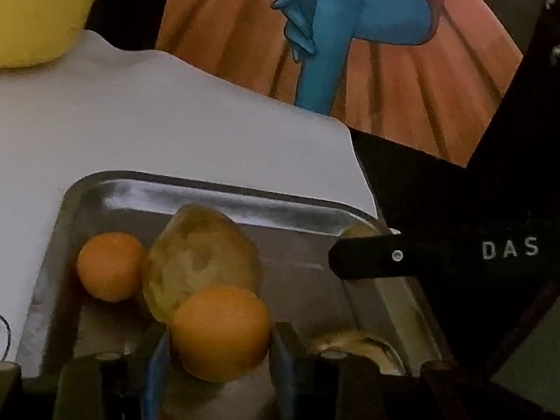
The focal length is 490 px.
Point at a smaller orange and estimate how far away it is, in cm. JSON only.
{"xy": [111, 259], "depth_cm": 21.5}
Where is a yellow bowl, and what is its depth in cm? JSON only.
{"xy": [23, 18], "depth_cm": 35.2}
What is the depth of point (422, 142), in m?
0.81
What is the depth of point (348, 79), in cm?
75.1
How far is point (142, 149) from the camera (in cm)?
35.3
